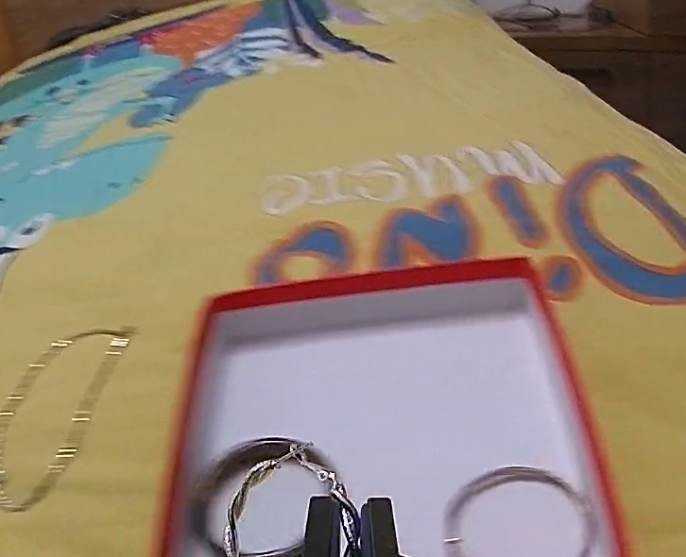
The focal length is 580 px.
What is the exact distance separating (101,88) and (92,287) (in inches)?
36.66

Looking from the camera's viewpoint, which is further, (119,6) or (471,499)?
(119,6)

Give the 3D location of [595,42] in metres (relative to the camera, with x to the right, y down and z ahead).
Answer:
(0.696, -0.686, 1.440)

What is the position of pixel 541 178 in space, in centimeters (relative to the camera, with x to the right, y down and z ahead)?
(17.9, -9.4, 50.5)

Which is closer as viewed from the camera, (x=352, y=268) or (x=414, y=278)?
(x=414, y=278)

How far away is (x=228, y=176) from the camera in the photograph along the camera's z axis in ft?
2.068

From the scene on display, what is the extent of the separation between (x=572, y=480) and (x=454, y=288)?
0.466 feet

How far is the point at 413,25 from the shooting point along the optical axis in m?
1.172

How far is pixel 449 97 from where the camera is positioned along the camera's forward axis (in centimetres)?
76.1

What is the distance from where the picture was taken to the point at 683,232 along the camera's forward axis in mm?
412

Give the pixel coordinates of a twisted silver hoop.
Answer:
[256,505]

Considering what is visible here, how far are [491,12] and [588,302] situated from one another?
1.646 metres

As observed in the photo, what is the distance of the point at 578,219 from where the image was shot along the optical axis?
0.438 metres

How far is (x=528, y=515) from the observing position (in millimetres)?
248

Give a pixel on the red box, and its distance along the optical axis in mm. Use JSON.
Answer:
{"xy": [604, 478], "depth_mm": 225}

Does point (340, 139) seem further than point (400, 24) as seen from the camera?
No

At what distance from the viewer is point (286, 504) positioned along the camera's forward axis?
0.275 metres

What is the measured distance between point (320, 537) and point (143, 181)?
0.642m

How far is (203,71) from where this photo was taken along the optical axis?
114.0cm
